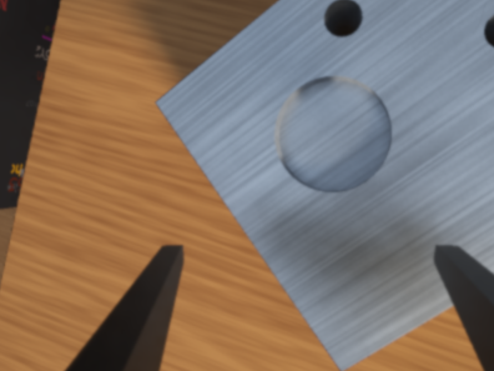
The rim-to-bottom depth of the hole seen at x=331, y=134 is 0.9 cm.
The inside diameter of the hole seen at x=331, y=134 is 3.7 cm.
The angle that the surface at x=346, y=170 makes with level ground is 0 degrees.
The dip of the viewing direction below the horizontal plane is 76 degrees.
